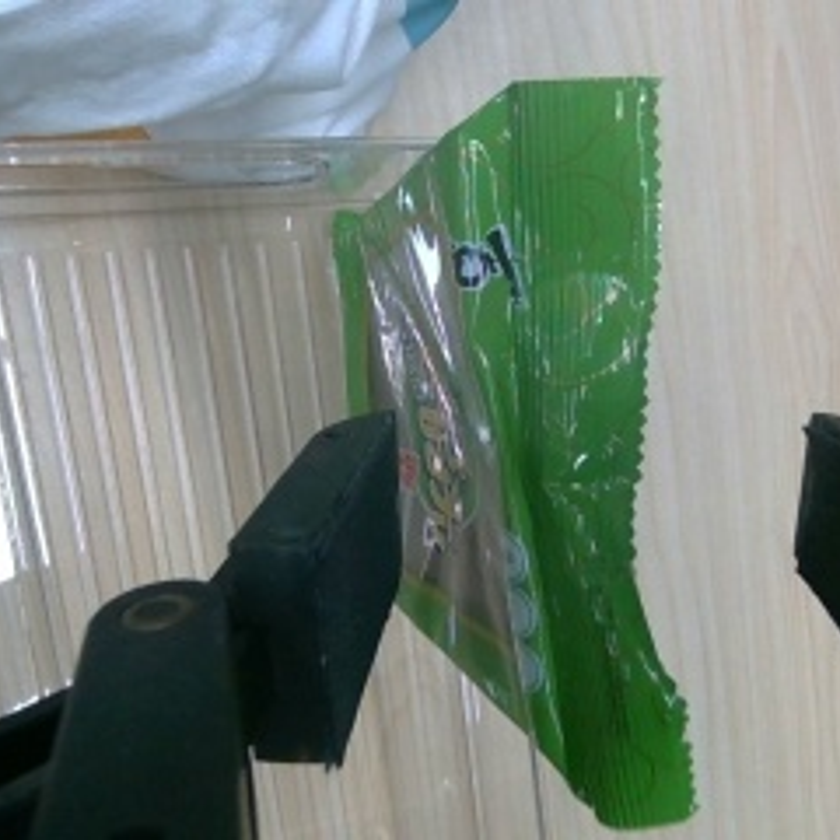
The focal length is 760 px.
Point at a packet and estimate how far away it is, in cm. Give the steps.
Location: (495, 260)
Opposite edges: (493, 101), (527, 731)
Size in pixels = sqrt((527 - 493)^2 + (731 - 101)^2) = 631 px
Real size ≈ 10.2 cm
Depth = focal length * real size / size in pixels = 760 * 10.2 / 631 = 12.3 cm
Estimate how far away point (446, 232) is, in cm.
11.8
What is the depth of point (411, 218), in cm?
12.2
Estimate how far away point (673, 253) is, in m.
0.278
